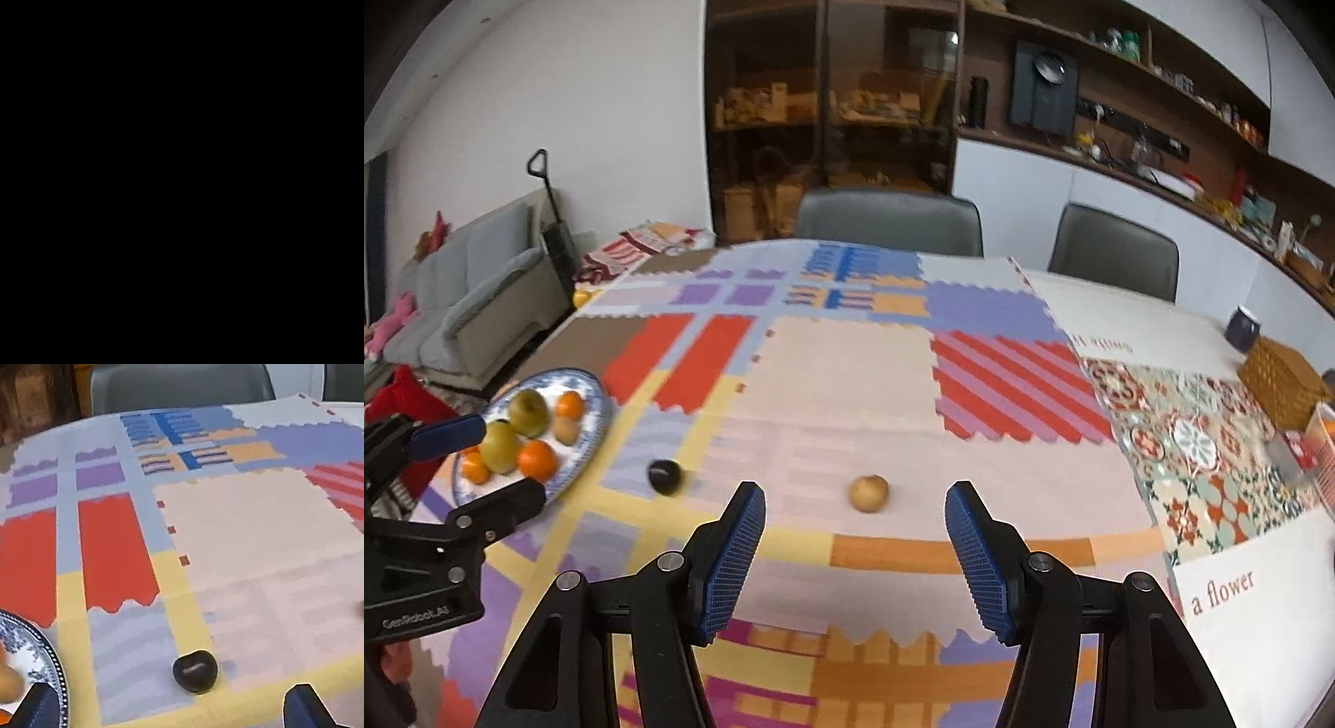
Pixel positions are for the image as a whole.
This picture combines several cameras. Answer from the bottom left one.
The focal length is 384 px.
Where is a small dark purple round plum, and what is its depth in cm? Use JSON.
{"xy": [195, 670], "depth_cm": 23.2}
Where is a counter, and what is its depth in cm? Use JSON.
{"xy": [239, 516], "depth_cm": 38.2}
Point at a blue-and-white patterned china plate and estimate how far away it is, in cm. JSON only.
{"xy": [45, 659], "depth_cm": 25.3}
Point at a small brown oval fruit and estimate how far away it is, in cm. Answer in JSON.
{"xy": [2, 683], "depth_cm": 23.0}
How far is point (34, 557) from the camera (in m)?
0.355
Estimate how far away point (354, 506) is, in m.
0.387
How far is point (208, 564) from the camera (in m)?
0.332
